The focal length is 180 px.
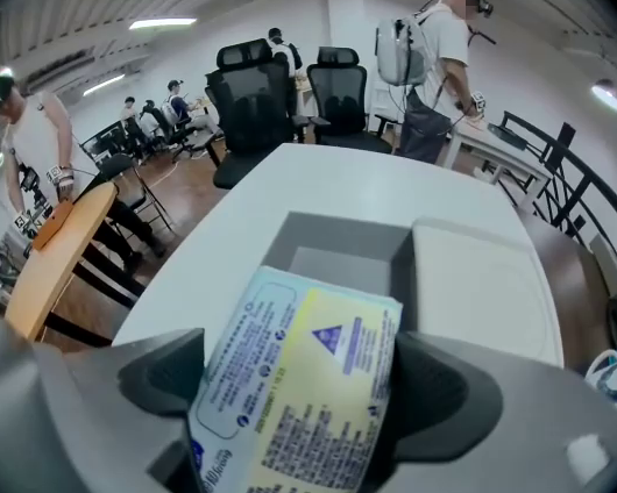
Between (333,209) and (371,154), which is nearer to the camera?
(333,209)

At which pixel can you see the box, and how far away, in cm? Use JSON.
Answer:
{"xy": [339, 235], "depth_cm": 18.1}

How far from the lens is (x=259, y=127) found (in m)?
1.01

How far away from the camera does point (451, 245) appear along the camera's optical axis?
122 millimetres

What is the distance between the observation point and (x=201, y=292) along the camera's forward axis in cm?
18.5

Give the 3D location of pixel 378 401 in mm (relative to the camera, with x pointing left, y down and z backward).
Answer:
(-33, 72, -62)

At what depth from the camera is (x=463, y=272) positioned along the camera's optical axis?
0.11 metres

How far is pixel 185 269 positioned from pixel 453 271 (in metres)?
0.29

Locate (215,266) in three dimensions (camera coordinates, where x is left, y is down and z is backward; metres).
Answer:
(0.118, 0.026, -0.208)

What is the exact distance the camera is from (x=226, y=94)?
85.8cm

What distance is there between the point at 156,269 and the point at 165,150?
152.60 inches

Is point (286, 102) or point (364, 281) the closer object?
point (364, 281)

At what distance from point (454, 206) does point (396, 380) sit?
31.4 centimetres

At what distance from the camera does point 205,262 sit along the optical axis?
0.700ft

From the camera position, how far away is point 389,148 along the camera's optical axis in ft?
3.73

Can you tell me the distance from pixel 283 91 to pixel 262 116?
0.707 feet

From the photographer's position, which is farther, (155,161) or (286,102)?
(155,161)

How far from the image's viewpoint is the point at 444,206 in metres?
0.25
